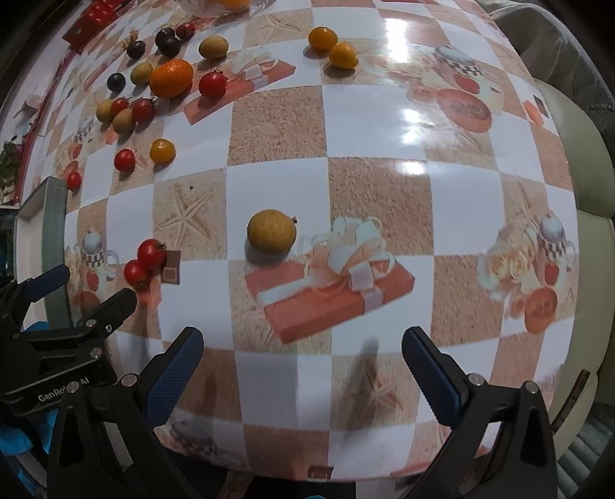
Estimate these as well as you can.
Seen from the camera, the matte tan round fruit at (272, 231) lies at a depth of 122 millimeters.
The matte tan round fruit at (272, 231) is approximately 26 millimeters in width.
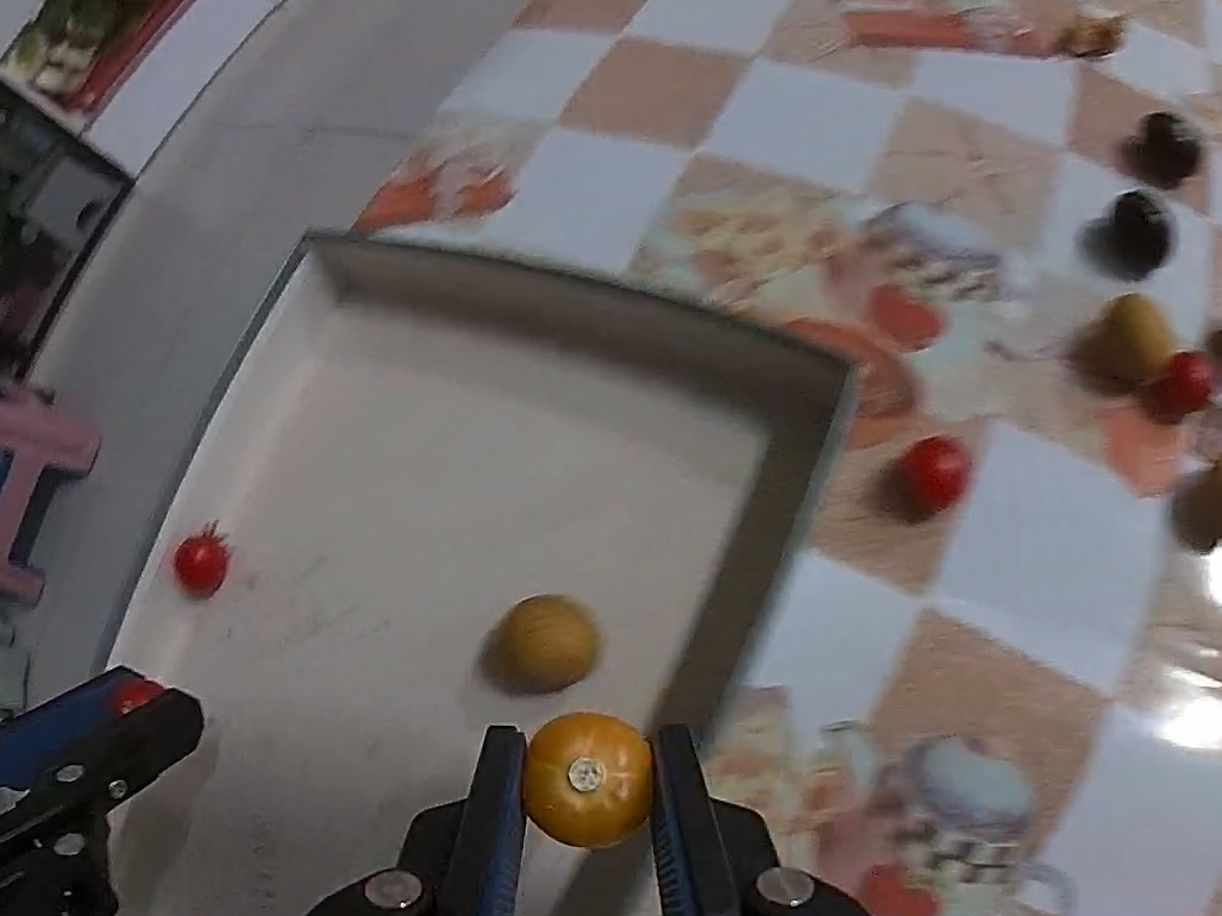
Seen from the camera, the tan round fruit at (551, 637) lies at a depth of 190 millimeters.
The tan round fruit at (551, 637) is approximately 28 millimeters in width.
